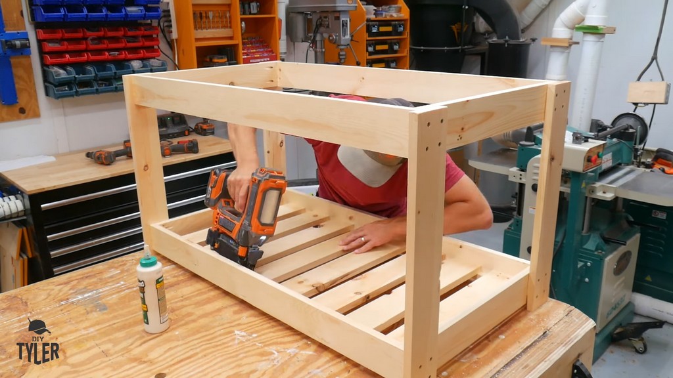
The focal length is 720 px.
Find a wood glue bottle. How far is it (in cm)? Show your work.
Pixel: (152, 294)
Edge pixels: (146, 245), (158, 333)
Span in the image = sqrt((158 - 146)^2 + (333 - 245)^2) = 89 px
True span: about 21.0 cm
Depth = focal length * true span / span in the image = 720 * 21.0 / 89 = 169.9 cm
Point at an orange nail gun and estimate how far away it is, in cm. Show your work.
Pixel: (246, 223)
Edge pixels: (229, 258), (261, 168)
Span in the image = sqrt((261 - 229)^2 + (258 - 168)^2) = 96 px
True span: about 25.3 cm
Depth = focal length * true span / span in the image = 720 * 25.3 / 96 = 189.8 cm
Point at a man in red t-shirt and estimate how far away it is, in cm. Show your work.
Pixel: (369, 186)
Edge pixels: (233, 152), (492, 216)
Span in the image = sqrt((492 - 233)^2 + (216 - 152)^2) = 267 px
True span: about 82.7 cm
Depth = focal length * true span / span in the image = 720 * 82.7 / 267 = 223.0 cm
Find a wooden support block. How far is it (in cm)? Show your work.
Pixel: (649, 92)
Edge pixels: (626, 95), (670, 91)
Span in the image = sqrt((670 - 626)^2 + (95 - 91)^2) = 44 px
True span: about 19.0 cm
Depth = focal length * true span / span in the image = 720 * 19.0 / 44 = 310.9 cm
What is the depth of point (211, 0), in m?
3.686
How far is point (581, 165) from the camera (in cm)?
278.4
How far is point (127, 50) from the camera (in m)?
3.482
